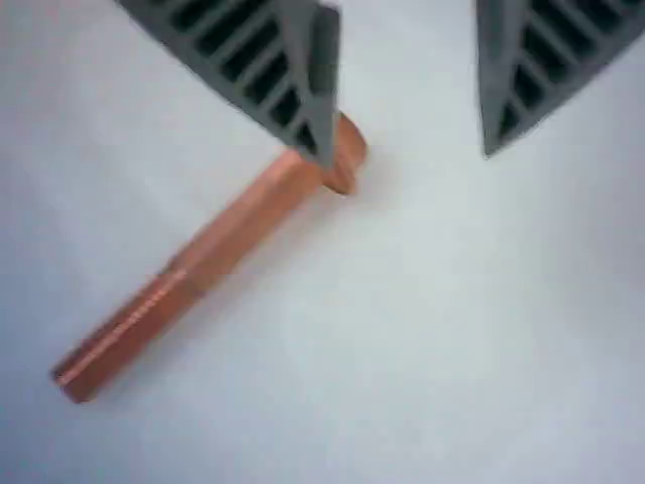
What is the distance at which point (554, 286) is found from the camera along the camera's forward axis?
0.704 ft

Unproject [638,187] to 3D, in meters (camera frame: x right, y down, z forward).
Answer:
(0.138, -0.024, 0.198)

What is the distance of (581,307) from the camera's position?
0.214 meters

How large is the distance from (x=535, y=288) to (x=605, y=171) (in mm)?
60

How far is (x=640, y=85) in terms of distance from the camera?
7.44 inches

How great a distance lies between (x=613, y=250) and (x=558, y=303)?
0.033 m

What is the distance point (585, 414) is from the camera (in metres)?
0.226

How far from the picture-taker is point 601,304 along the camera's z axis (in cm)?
21.2

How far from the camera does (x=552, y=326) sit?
0.718 ft

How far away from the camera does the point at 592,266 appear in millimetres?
210

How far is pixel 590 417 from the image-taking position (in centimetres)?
22.6

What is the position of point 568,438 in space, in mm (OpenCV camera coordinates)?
(125, 99, 230)

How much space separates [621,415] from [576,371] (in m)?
0.032
